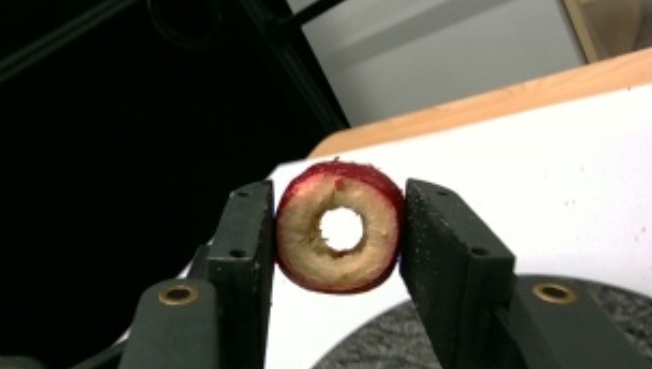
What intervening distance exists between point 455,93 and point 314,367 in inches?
61.70

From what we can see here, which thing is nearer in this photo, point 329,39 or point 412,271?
point 412,271

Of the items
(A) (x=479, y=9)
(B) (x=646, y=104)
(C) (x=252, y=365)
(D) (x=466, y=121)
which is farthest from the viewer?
(A) (x=479, y=9)

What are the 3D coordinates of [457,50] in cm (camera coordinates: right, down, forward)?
(43.9, -44.7, 159.0)

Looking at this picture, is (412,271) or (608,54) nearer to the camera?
(412,271)

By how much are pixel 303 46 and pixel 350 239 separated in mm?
1372

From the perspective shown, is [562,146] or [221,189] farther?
[221,189]

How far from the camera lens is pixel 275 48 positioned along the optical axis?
154.2 cm

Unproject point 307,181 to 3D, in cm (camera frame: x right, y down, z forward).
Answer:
(-0.4, -0.1, 10.4)

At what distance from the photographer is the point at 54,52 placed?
1.18 m

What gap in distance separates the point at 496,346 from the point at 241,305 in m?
0.04

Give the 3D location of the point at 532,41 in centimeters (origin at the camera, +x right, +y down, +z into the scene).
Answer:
(63.2, -43.6, 146.5)

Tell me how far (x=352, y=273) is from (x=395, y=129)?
0.46m

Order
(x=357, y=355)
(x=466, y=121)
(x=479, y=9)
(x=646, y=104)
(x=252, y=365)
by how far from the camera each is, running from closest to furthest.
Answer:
(x=252, y=365), (x=357, y=355), (x=646, y=104), (x=466, y=121), (x=479, y=9)

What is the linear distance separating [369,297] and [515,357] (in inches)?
9.58

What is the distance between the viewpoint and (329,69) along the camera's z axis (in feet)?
6.14

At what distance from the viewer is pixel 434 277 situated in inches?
3.43

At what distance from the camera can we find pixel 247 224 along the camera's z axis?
0.283 feet

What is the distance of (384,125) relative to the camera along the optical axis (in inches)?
22.90

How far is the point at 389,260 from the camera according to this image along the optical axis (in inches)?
4.07

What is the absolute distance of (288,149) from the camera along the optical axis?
1.72m

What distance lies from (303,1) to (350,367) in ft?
5.43

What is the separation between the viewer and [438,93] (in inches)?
67.48
